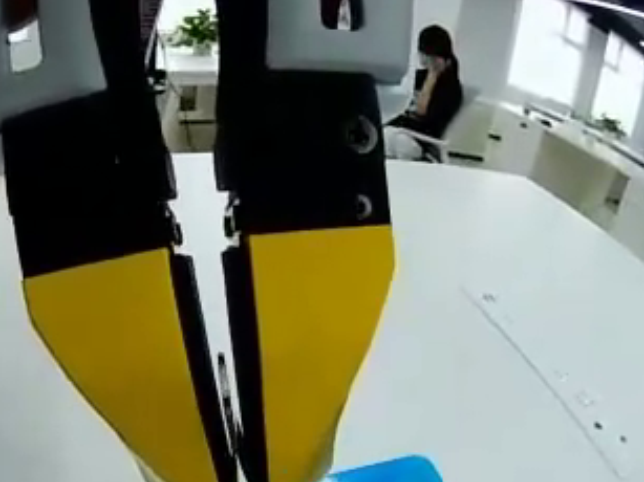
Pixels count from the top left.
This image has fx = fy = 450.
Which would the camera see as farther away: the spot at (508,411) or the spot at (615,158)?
The spot at (615,158)

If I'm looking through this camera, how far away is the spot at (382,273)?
6.2 centimetres

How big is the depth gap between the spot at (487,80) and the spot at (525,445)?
404.3 centimetres

